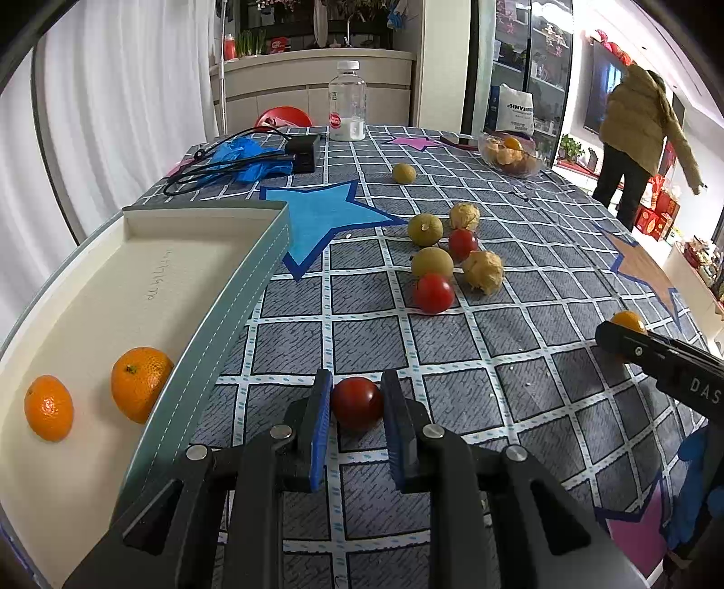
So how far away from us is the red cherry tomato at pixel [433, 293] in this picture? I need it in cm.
14.9 centimetres.

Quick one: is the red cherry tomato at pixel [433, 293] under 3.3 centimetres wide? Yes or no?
Yes.

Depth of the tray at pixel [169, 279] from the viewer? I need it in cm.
17.5 centimetres.

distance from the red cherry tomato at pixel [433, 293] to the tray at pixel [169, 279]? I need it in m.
0.185 metres.

